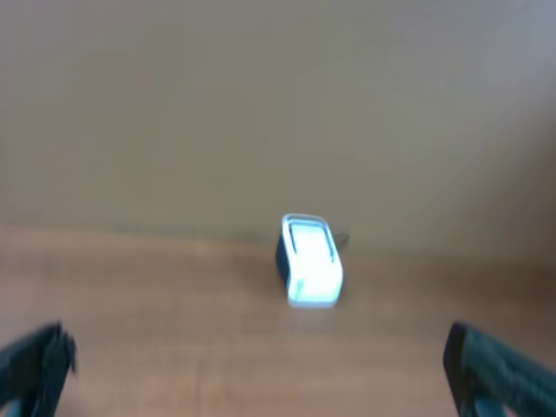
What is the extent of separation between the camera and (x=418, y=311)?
0.660 meters

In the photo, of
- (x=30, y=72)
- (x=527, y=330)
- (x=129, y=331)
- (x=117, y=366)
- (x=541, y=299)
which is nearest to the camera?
(x=117, y=366)

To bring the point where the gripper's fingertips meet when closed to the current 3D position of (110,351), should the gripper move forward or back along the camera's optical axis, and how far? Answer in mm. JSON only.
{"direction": "forward", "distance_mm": 341}

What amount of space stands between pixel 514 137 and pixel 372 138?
0.306 meters

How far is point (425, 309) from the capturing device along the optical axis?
670mm

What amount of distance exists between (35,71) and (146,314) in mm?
379

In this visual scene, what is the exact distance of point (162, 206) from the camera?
0.662 m

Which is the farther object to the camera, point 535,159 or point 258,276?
point 535,159

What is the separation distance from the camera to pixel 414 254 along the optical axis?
0.855m

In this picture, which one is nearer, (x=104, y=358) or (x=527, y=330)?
(x=104, y=358)

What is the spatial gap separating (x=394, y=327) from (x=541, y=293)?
1.446 feet

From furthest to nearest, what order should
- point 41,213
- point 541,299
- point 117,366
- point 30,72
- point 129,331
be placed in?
1. point 541,299
2. point 41,213
3. point 30,72
4. point 129,331
5. point 117,366

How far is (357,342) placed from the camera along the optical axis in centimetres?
55.4

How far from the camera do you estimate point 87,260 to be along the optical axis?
0.569 metres

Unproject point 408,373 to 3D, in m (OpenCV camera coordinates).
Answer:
(0.178, 0.227, 0.523)

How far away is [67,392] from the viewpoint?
380 mm

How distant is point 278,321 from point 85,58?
0.472m

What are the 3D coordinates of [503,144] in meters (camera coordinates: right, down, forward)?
(0.448, -0.128, 0.768)

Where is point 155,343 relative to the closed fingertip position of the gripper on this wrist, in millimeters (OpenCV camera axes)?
(-148, 136, 368)

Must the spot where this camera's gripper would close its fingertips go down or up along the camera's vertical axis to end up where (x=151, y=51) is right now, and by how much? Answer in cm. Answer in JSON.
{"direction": "up", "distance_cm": 26.3}

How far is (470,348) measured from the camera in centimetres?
8.5

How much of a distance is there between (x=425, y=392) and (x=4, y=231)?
67.6 centimetres

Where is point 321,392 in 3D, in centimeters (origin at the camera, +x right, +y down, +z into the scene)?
(5.2, 22.4, 46.0)

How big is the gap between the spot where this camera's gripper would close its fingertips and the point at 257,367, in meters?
0.411

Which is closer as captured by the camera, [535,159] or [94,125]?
[94,125]

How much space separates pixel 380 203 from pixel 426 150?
0.437 feet

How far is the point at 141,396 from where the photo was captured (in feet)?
1.301
